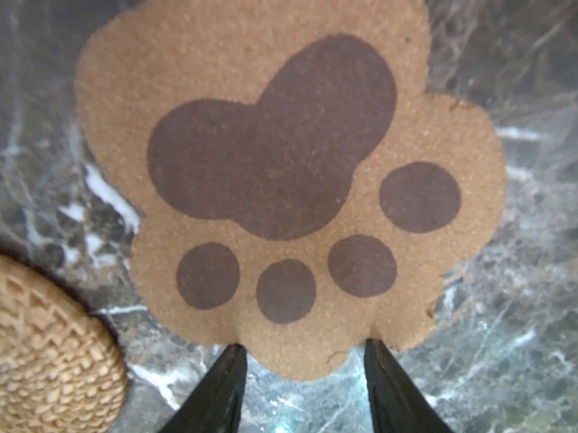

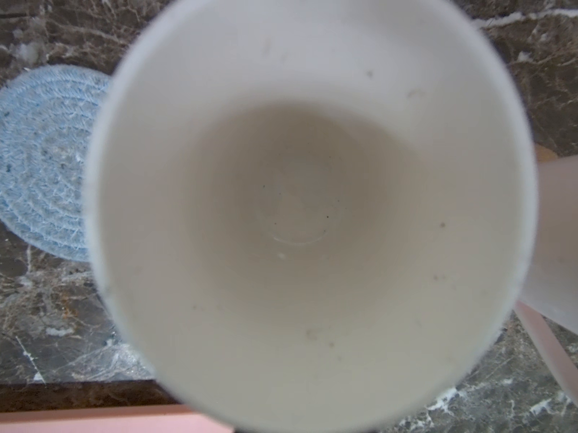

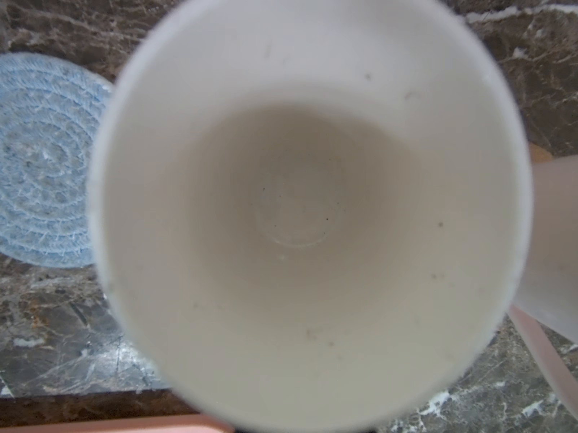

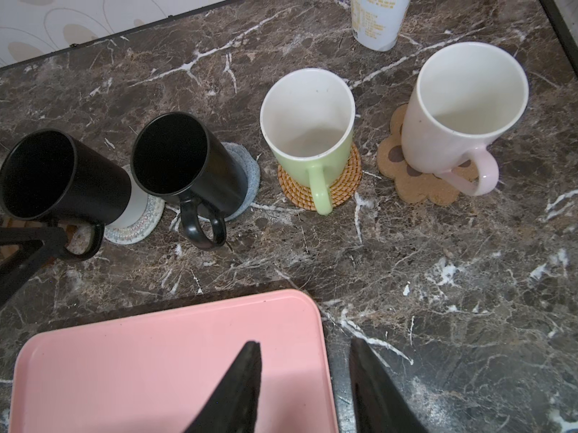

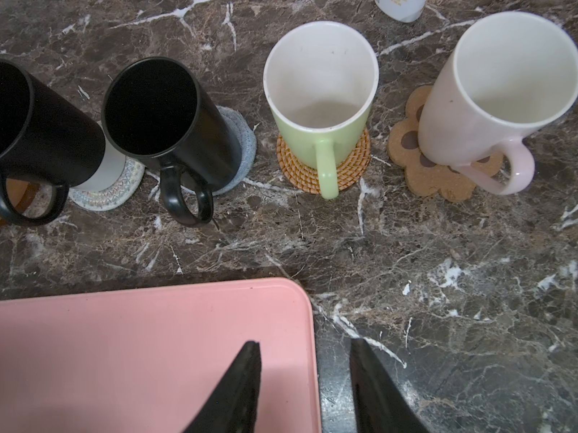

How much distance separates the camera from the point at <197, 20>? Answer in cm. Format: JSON {"answer_cm": 33.2}
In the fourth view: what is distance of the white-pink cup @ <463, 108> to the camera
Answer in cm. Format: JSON {"answer_cm": 23.4}
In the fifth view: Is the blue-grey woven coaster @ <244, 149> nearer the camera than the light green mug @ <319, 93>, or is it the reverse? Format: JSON {"answer": "light green mug"}
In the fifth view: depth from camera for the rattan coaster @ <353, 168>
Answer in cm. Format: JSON {"answer_cm": 26.4}
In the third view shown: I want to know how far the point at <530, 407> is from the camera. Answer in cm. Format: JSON {"answer_cm": 19.2}
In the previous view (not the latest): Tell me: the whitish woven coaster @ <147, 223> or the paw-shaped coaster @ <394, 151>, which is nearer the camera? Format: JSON {"answer": "paw-shaped coaster"}
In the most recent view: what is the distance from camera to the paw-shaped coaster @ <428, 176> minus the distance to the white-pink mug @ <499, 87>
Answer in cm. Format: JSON {"answer_cm": 5.3}
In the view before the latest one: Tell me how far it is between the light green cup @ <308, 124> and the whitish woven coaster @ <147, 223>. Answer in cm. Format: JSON {"answer_cm": 24.3}
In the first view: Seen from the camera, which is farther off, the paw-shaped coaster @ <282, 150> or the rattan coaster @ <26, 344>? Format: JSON {"answer": "rattan coaster"}
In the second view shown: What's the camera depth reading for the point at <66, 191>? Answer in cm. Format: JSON {"answer_cm": 15.1}
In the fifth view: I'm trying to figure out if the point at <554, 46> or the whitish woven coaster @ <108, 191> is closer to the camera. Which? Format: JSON {"answer": "point at <554, 46>"}
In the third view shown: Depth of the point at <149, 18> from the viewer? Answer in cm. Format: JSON {"answer_cm": 13.9}
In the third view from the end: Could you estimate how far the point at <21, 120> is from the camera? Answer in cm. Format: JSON {"answer_cm": 13.5}
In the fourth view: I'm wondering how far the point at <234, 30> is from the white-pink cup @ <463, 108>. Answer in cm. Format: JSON {"answer_cm": 34.7}
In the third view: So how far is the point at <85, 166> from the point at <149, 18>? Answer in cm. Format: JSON {"answer_cm": 8.4}
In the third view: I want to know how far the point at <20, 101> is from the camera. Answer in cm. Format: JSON {"answer_cm": 13.4}
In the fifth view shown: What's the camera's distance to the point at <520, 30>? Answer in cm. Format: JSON {"answer_cm": 16.2}
